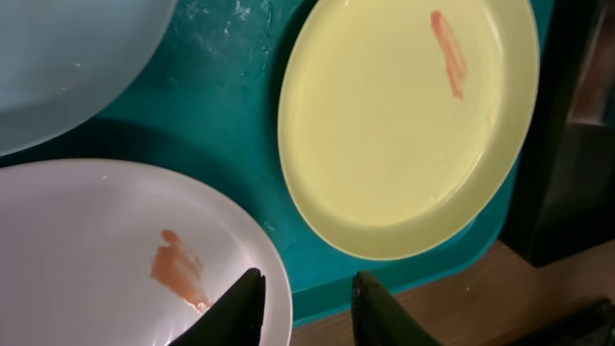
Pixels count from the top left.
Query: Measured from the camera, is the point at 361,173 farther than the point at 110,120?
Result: yes
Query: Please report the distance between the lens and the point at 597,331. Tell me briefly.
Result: From the viewpoint of this photo, the point at 597,331 is 15.6 inches away.
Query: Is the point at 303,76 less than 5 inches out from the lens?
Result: no
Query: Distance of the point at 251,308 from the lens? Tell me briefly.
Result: The point at 251,308 has a depth from the camera of 3.0 inches.
